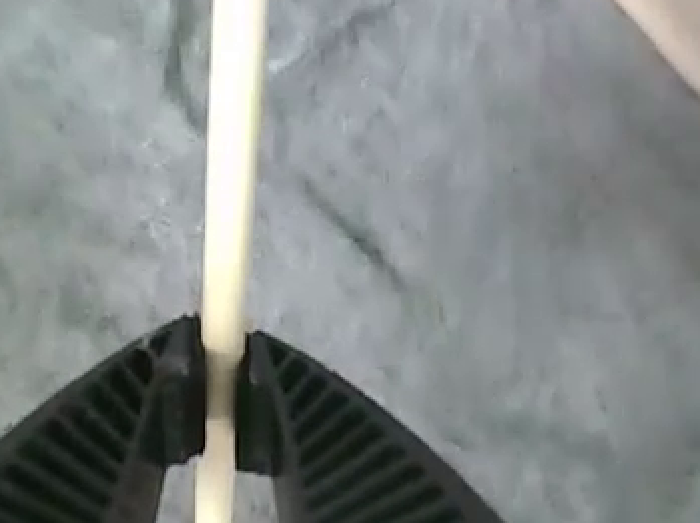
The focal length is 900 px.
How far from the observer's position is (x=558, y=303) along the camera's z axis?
0.869 ft

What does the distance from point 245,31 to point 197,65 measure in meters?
0.144

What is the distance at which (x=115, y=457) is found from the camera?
10.3cm

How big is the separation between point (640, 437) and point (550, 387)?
30 millimetres

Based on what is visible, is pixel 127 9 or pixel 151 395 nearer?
pixel 151 395

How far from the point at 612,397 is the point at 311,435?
0.588ft

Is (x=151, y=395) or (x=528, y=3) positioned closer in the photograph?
(x=151, y=395)

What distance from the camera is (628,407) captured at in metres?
0.270

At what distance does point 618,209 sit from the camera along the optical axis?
0.862ft

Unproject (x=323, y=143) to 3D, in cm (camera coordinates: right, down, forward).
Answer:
(-0.7, -3.3, 25.2)

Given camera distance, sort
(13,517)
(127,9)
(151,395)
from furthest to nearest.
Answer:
(127,9)
(151,395)
(13,517)

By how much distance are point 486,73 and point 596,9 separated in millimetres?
35

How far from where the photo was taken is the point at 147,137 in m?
0.246

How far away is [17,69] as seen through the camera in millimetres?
240

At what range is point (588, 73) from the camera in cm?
25.7

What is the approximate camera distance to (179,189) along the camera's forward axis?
249mm

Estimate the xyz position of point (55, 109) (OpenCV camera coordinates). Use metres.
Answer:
(-0.081, -0.042, 0.243)

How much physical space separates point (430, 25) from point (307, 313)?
0.088m

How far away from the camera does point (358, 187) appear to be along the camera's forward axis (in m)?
0.255

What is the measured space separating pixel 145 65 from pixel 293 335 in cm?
8.7

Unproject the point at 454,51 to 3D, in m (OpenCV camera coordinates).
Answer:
(0.029, -0.059, 0.252)

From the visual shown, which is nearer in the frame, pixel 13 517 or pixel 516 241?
pixel 13 517

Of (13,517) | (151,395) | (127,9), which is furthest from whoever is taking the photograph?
(127,9)
